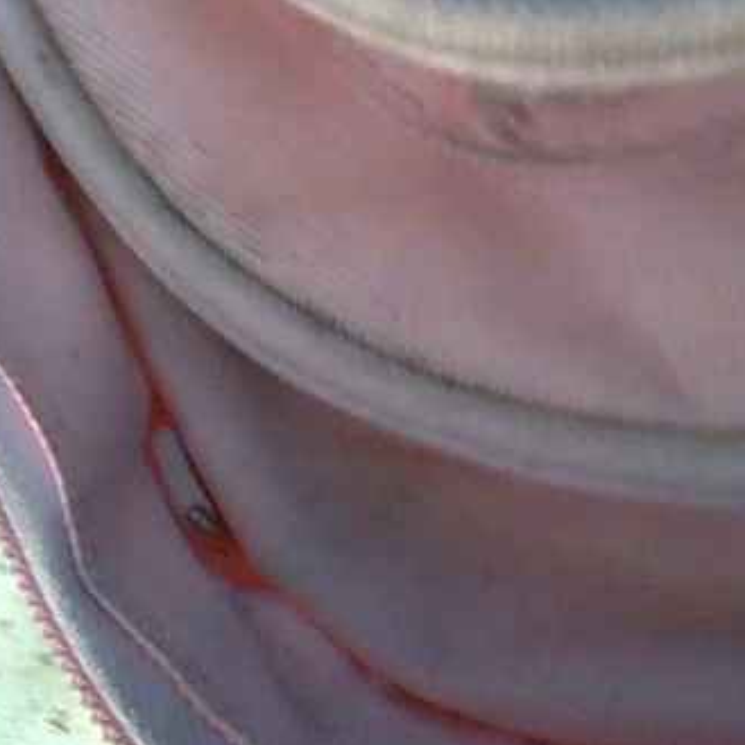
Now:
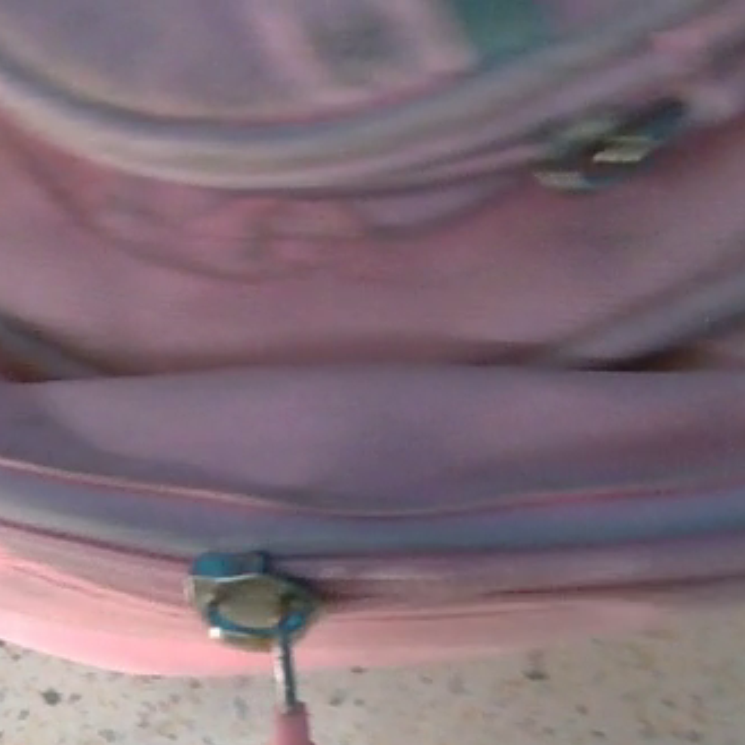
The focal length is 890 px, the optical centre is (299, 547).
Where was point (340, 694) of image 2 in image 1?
hidden
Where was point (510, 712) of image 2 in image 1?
hidden
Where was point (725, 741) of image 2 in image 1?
hidden
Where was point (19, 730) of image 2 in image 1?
out of view
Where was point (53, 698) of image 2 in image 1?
out of view
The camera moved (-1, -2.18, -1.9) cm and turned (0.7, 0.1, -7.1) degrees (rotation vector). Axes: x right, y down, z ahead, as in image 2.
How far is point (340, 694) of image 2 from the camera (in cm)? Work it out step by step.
Match in image 1: hidden, so can't triangulate
Estimated depth ≈ 16.8 cm
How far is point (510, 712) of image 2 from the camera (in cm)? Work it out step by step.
Match in image 1: hidden, so can't triangulate
Estimated depth ≈ 15.9 cm
